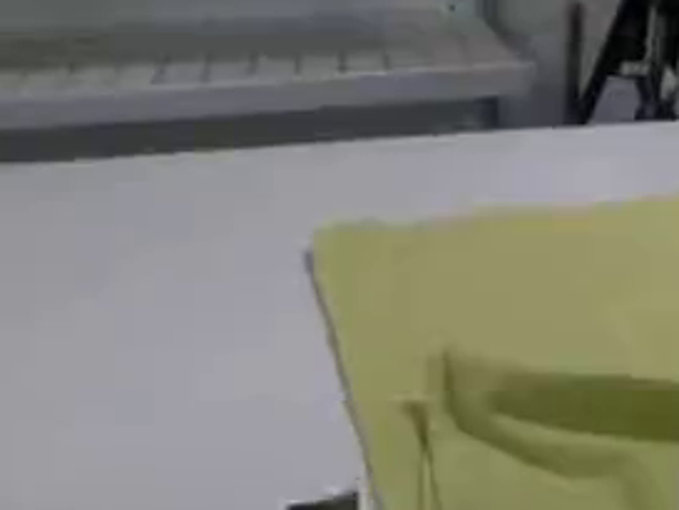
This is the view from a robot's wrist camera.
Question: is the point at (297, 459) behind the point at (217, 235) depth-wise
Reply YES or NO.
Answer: NO

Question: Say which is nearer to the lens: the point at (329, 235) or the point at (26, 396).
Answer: point at (26, 396)

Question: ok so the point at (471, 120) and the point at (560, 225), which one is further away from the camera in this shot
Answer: point at (471, 120)

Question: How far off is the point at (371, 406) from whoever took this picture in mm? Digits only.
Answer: 316

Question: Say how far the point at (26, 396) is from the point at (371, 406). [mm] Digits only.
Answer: 143

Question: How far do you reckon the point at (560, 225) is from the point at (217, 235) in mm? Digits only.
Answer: 194

